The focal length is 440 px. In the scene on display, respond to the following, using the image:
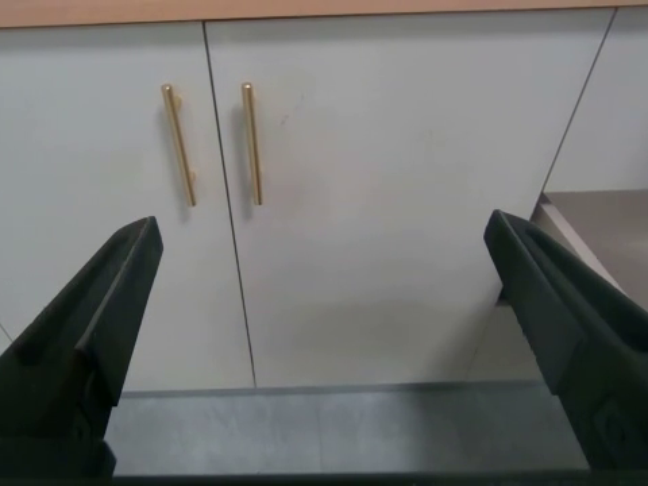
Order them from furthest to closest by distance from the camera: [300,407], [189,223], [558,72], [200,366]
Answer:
1. [300,407]
2. [200,366]
3. [189,223]
4. [558,72]

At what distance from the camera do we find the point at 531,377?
0.84 metres

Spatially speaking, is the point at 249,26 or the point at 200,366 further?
the point at 200,366

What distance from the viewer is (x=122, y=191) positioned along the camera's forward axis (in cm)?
49.8

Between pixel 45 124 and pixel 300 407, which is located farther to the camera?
pixel 300 407

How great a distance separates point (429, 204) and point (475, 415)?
1.772ft

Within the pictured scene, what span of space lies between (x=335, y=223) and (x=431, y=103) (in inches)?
7.15

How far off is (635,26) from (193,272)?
0.56 metres

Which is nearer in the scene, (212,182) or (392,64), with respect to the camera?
(392,64)

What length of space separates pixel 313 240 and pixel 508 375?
50.5cm

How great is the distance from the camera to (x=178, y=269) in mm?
587

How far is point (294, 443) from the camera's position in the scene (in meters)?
0.83

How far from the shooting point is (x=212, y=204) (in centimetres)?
52.3

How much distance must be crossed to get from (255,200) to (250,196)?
19 mm

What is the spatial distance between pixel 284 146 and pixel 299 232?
4.91 inches

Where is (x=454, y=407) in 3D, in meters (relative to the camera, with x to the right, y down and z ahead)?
(0.260, 0.331, 0.899)

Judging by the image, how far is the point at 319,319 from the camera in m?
0.68

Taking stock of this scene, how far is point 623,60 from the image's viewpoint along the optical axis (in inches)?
18.18

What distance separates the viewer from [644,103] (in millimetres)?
497

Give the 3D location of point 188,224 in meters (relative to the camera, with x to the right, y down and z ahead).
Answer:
(-0.171, -0.023, 0.539)

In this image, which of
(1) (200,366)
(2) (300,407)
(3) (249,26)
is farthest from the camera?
(2) (300,407)

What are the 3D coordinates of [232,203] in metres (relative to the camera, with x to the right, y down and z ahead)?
(-0.111, -0.048, 0.524)

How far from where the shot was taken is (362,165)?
51.0cm
